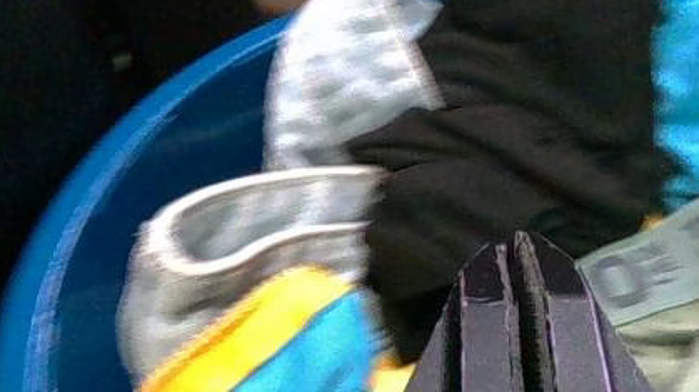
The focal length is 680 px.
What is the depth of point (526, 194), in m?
0.236
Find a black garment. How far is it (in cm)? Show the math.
Position in the image: (558, 95)
Edges: (439, 88), (641, 220)
Size in pixels = √((641 - 439)² + (220 - 88)²) = 241 px
Real size ≈ 9.2 cm
Distance = focal length × real size / size in pixels = 680 × 9.2 / 241 = 26.0 cm
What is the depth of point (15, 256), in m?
0.246
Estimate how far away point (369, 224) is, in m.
0.223
